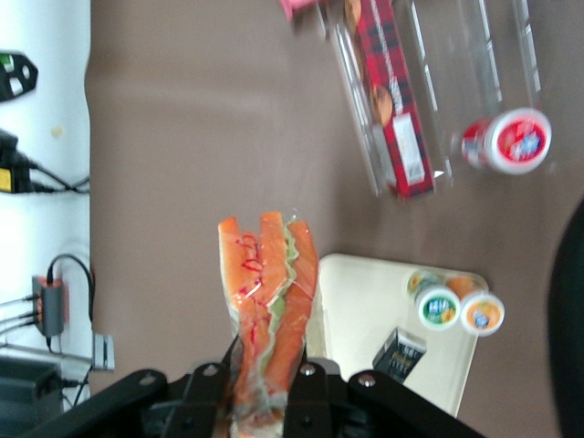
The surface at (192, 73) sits 510 millimeters from the camera.
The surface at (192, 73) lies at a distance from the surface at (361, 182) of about 295 millimeters.
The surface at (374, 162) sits 512 millimeters from the camera.
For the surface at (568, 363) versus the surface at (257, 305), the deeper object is the surface at (568, 363).
